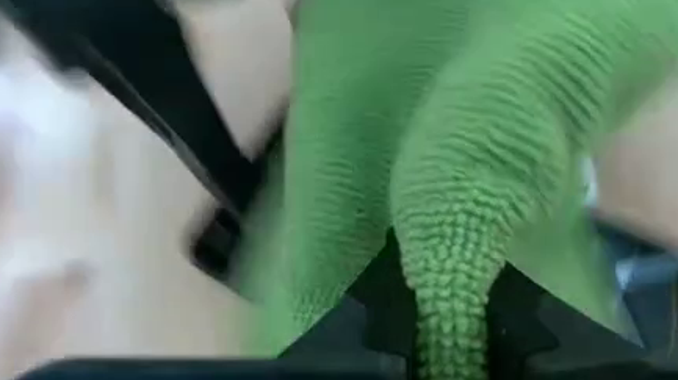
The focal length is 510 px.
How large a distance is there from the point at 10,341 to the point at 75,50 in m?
0.118

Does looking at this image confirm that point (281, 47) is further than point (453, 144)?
Yes

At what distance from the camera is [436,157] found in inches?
3.51

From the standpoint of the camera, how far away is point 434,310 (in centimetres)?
7.2

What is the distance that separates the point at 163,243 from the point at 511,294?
14.5cm

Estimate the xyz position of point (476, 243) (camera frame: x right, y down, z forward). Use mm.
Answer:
(22, 8, 80)

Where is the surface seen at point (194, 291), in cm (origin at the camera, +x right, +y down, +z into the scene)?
(-4.7, 3.4, 17.7)

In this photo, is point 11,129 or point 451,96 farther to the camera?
point 11,129

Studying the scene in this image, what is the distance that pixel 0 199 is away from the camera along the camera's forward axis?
0.719 feet

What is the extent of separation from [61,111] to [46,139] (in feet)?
0.047

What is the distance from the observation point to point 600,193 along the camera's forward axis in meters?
0.151

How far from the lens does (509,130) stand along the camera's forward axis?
3.48 inches

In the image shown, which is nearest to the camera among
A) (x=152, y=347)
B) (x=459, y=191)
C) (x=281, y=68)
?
(x=459, y=191)

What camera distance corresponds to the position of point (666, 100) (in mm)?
158

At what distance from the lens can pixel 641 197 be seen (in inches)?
5.80

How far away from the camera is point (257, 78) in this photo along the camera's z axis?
0.211 m

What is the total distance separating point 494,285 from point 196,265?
0.126 m

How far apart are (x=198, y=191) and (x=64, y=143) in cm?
7.2

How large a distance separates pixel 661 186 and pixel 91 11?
164 mm

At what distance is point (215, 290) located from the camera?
0.573 ft

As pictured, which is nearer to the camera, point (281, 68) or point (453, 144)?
point (453, 144)

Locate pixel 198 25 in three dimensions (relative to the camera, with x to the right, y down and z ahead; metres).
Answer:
(-0.063, -0.075, 0.235)

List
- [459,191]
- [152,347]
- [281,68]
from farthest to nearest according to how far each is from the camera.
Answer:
[281,68] → [152,347] → [459,191]
